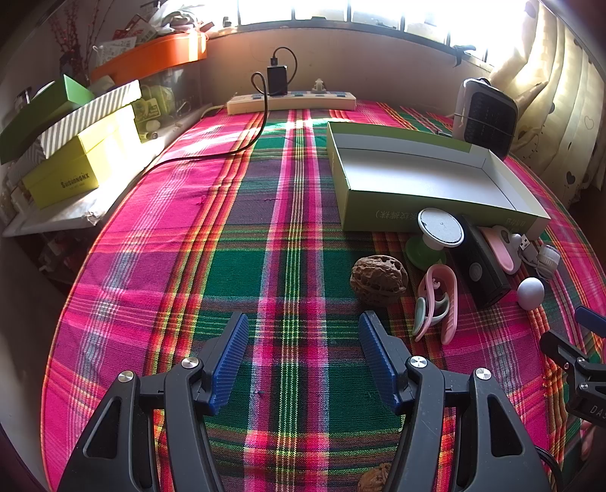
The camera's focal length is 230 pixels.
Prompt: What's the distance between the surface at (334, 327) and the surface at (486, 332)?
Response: approx. 10.5 centimetres

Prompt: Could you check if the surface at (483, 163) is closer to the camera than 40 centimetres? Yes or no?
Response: yes

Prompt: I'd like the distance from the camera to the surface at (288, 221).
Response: approx. 17.7 centimetres

